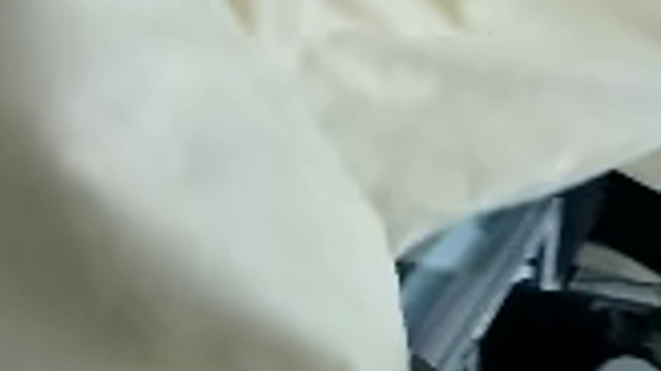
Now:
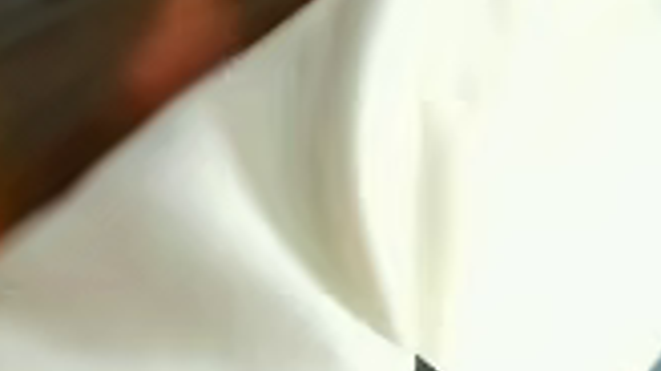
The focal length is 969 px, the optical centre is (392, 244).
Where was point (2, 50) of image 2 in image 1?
out of view
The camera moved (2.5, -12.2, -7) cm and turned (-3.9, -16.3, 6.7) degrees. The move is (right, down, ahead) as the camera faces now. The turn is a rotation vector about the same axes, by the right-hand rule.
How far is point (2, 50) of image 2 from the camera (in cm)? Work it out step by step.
In image 1: out of view, so can't triangulate
Depth ≈ 25.2 cm
